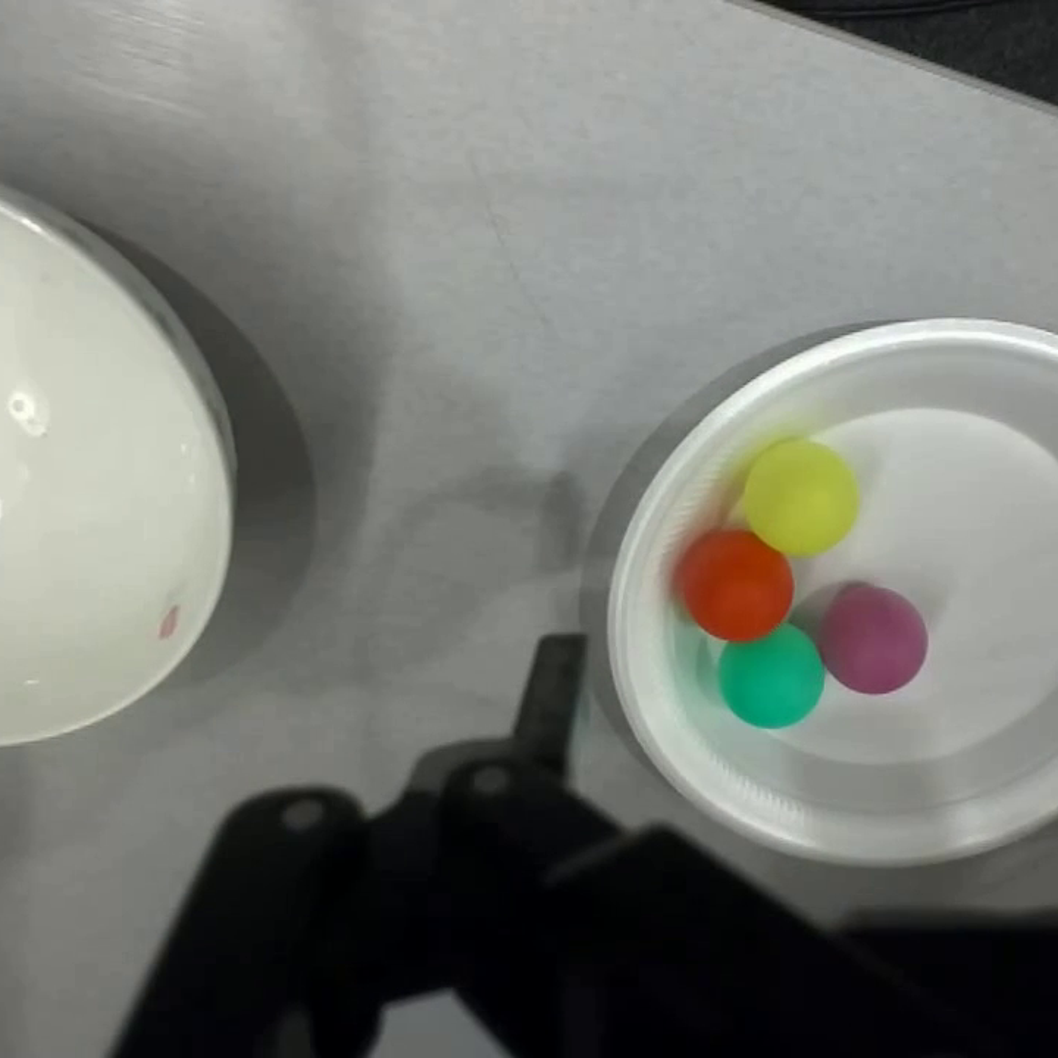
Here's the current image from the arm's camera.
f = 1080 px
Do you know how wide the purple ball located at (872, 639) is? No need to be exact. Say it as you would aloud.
Thirty-nine millimetres

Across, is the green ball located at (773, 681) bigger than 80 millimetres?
No

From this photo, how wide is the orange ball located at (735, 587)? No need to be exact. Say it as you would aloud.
Forty-two millimetres

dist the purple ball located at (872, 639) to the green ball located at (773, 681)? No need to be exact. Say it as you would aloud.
Thirty-eight millimetres

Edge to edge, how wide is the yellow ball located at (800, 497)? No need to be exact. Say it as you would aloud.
Forty millimetres

